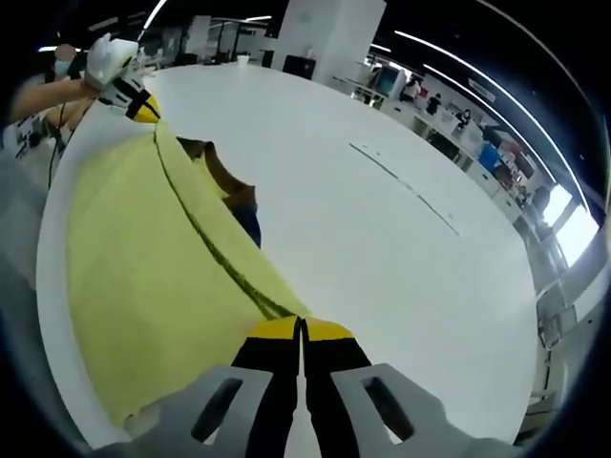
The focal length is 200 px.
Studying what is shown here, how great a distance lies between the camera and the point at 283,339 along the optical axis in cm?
8.4

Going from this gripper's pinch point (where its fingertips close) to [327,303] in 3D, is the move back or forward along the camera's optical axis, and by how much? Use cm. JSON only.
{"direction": "forward", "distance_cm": 3.1}

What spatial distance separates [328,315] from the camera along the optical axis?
0.15 m

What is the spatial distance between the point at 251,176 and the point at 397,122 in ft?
2.75

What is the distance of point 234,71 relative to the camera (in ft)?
2.76

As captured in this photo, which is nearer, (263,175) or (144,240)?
(144,240)

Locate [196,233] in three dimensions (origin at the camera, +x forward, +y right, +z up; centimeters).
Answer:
(16.1, -9.2, -0.3)

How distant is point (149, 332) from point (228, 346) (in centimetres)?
6.1

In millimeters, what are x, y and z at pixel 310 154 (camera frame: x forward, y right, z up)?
(314, 15, 124)

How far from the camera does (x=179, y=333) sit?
0.11m

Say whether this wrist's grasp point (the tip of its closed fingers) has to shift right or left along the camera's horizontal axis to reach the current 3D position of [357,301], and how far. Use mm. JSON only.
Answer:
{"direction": "right", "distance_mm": 38}

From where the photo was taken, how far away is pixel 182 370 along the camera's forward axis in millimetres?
91

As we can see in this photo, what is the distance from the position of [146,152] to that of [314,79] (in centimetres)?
272.7

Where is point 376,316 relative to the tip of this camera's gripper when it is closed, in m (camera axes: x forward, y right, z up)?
(0.032, 0.056, -0.022)

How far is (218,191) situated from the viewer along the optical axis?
0.20 meters

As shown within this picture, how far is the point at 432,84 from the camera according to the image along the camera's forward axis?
386.7 centimetres

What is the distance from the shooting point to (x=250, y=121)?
35.4 cm

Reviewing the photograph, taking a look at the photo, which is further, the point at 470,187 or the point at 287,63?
the point at 287,63

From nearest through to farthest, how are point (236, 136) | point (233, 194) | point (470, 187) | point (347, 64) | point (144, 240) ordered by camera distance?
point (144, 240)
point (233, 194)
point (236, 136)
point (470, 187)
point (347, 64)

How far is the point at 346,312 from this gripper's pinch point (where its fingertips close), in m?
0.04

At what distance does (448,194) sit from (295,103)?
48.4 centimetres

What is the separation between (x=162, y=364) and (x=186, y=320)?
3.9 centimetres

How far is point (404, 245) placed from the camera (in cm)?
22.9

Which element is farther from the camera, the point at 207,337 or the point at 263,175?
the point at 263,175

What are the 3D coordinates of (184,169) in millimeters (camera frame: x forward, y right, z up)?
(199, -135, 70)

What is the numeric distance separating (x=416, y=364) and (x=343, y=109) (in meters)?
0.72

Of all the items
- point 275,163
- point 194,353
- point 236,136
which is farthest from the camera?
point 236,136
